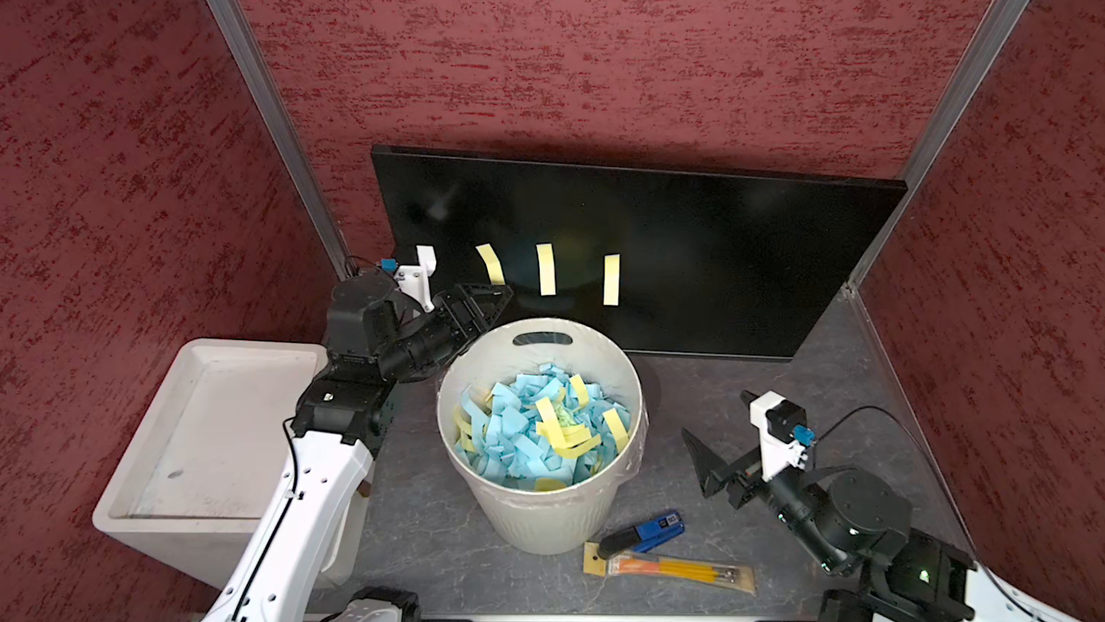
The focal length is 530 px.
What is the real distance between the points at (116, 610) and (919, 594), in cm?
90.0
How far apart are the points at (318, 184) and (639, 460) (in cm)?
86.2
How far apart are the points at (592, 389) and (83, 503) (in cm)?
62.0
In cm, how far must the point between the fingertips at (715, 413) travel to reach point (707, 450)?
7.1
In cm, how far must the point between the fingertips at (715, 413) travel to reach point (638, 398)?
9.5
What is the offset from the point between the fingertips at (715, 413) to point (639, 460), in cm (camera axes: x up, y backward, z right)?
-6.3, -1.9, -9.1
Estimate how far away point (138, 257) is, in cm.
67.3
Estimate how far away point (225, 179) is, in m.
0.84
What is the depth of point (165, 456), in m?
0.69
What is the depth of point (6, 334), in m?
0.52
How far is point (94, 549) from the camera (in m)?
0.62
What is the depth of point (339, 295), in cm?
52.1
